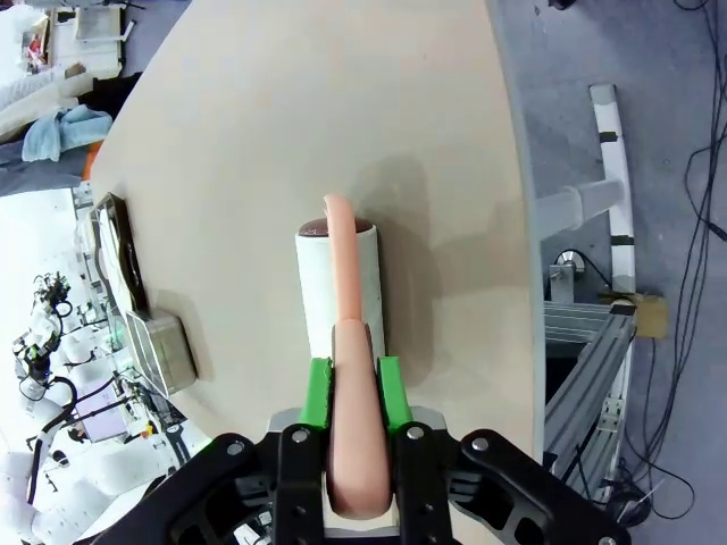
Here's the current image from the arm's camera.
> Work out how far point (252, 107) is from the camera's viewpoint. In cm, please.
30.4 centimeters
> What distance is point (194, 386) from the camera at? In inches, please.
24.1 inches
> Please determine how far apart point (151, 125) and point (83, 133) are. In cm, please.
124.4 centimeters
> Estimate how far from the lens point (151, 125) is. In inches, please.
19.1 inches
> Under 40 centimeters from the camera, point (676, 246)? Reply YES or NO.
NO
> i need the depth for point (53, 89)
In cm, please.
128.1 centimeters
